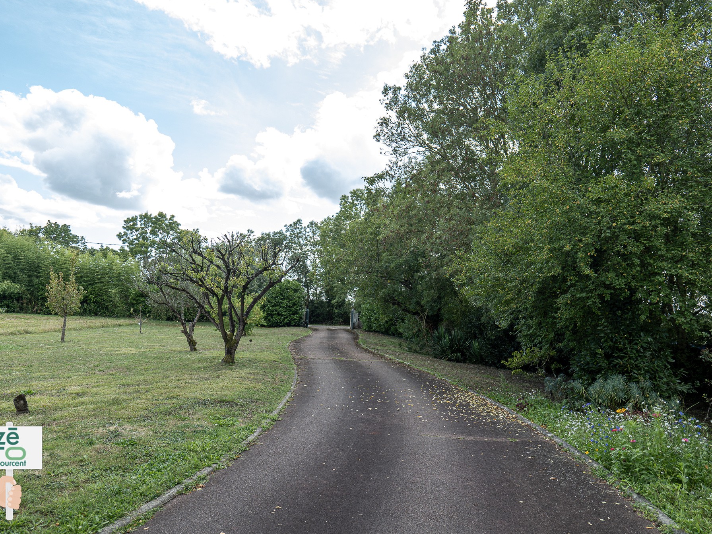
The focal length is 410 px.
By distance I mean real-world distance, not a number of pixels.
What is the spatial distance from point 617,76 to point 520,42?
7.98m

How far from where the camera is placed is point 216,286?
47.4 feet

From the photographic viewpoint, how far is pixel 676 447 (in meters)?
5.21

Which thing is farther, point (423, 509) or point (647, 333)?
point (647, 333)

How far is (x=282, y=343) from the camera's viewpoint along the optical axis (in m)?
23.5

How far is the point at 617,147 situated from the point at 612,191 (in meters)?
1.71

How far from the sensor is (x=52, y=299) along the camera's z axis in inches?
825

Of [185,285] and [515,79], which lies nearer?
[515,79]

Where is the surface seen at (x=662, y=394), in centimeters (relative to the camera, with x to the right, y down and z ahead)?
(655, 272, 866)

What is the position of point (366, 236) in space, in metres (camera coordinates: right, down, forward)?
(0.56, -1.61, 21.72)

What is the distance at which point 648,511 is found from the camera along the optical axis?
431cm

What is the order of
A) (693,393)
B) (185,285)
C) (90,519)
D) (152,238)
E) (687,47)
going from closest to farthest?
(90,519)
(687,47)
(693,393)
(185,285)
(152,238)

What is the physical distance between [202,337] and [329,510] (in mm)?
24379

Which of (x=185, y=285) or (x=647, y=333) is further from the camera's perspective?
(x=185, y=285)

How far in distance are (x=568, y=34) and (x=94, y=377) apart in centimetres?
1704

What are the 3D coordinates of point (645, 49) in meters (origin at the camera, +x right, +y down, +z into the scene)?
(5.96, -4.46, 8.35)

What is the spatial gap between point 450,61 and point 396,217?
21.5 feet

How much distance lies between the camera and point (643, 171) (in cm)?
868

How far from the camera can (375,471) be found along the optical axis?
5390 mm

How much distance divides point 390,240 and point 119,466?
1576cm

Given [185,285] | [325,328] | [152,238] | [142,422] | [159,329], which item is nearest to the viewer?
[142,422]

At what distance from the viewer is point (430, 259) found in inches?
670

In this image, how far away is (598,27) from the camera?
12.3m
